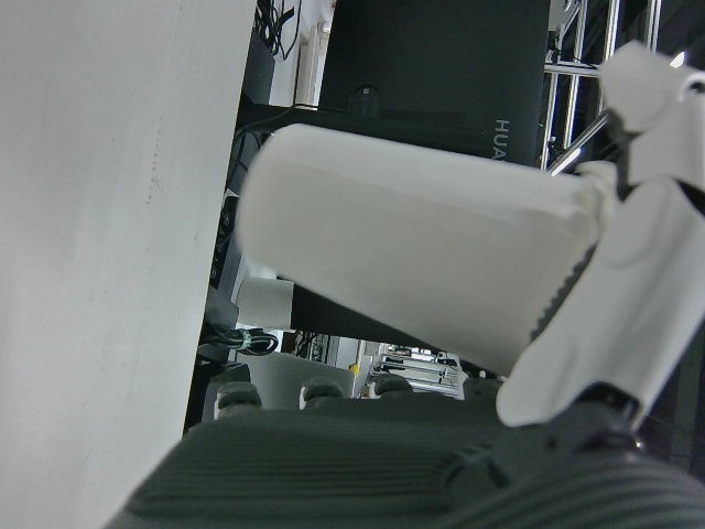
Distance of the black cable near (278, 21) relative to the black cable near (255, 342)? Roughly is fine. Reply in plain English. Approximately 20 inches.
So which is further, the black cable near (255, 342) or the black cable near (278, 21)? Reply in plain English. The black cable near (278, 21) sits farther back.
